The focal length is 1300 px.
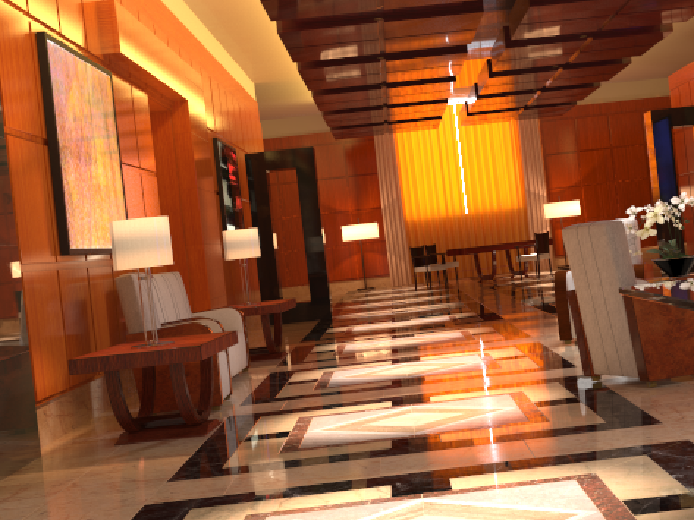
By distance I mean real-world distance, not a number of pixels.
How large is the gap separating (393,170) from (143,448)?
23.2 metres

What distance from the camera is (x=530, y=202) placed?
30.1 m

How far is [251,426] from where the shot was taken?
7626 mm

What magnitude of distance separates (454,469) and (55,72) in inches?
181

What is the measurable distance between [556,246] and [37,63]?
2276 centimetres

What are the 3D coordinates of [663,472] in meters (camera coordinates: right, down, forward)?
(1.19, 0.80, 4.80)

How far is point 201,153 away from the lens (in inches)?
574

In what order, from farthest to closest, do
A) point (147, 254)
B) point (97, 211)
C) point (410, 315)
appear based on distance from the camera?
point (410, 315)
point (97, 211)
point (147, 254)

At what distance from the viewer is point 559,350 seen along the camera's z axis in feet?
32.8

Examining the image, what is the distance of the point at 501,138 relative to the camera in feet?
98.8

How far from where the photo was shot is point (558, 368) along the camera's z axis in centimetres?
877

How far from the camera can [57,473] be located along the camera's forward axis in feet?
22.0

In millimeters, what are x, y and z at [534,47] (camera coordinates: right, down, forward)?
(2408, -2729, 16510)

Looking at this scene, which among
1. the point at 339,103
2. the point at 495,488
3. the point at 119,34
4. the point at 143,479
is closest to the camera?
the point at 495,488

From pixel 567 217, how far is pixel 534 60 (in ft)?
41.8

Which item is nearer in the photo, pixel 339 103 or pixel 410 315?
pixel 410 315

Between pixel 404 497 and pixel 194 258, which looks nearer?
pixel 404 497

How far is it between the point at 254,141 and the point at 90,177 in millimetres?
13019

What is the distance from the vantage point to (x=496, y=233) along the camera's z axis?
3015 centimetres

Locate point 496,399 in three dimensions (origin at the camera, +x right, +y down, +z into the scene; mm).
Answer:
(873, 812, 7535)

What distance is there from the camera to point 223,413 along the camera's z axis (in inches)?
333

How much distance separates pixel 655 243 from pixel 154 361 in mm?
24437

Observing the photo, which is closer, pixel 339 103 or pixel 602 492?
pixel 602 492
